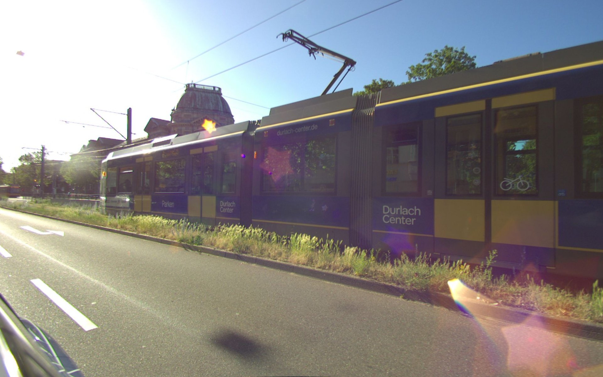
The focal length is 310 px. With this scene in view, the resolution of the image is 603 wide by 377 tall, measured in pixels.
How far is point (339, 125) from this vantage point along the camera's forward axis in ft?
21.3

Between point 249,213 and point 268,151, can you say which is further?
point 268,151

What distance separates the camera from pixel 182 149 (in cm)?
1046

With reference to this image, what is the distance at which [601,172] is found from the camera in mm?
3937

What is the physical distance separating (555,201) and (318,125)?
166 inches

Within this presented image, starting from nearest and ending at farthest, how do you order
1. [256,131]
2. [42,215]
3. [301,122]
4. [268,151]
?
[301,122]
[256,131]
[268,151]
[42,215]

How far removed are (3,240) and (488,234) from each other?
12.7 m

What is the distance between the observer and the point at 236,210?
8.61 m

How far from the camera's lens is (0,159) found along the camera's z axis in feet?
170

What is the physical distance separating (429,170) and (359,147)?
1390 millimetres

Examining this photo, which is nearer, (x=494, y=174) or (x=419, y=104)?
(x=494, y=174)

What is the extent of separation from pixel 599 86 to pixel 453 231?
2.51 m

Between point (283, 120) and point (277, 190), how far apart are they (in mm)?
1645

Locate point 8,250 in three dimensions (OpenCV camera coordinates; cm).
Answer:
(-720, 153, 782)

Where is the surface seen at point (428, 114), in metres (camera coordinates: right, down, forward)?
(2.21, -1.19, 5.27)

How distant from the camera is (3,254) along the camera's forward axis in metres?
7.26

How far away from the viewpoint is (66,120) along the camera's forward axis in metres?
20.1

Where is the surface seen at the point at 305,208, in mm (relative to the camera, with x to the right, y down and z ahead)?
(198, 440, 6890)

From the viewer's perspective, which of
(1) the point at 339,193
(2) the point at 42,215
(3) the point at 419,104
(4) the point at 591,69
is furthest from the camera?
(2) the point at 42,215

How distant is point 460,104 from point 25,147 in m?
53.0

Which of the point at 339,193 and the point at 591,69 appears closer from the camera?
the point at 591,69

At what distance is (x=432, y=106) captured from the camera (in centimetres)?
523

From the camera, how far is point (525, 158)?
14.2ft
